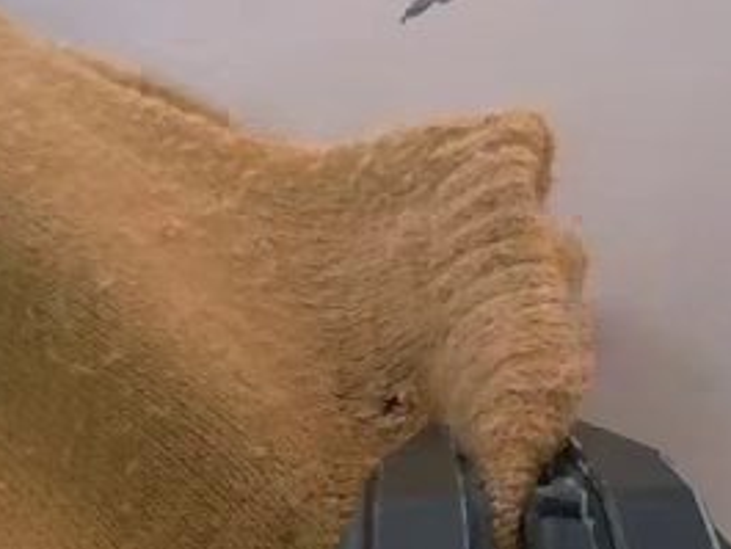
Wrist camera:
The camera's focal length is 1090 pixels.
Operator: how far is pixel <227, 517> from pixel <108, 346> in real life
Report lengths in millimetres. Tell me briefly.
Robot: Somewhere around 22 millimetres.
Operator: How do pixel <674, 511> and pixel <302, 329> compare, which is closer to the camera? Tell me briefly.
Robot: The nearer one is pixel <674, 511>.
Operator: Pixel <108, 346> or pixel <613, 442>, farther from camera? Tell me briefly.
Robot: Pixel <108, 346>.
